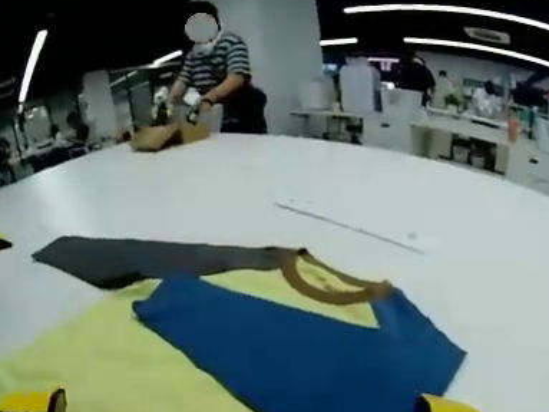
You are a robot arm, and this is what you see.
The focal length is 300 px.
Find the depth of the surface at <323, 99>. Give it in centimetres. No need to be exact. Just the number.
268
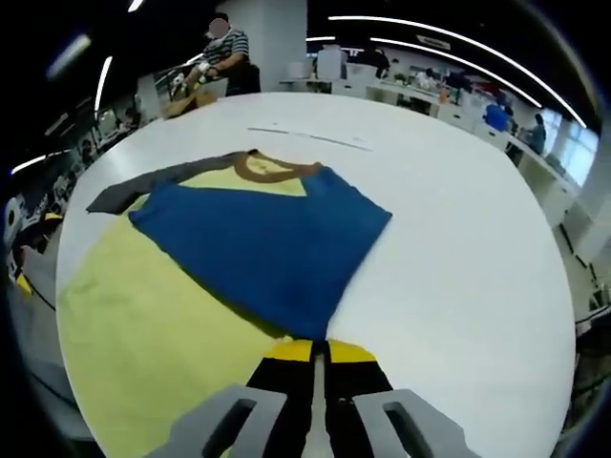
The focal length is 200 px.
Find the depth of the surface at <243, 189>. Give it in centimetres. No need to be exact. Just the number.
21
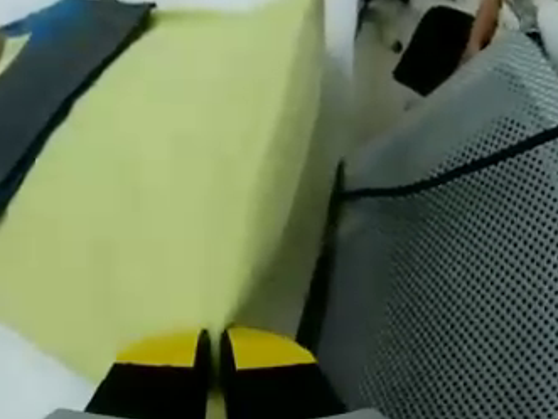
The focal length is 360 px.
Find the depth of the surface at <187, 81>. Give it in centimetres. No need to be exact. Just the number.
26
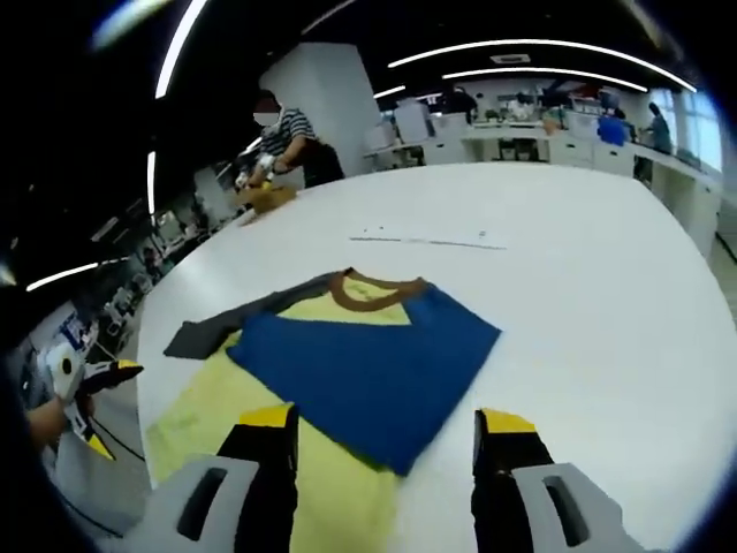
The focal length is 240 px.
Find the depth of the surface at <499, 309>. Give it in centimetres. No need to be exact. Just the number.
23
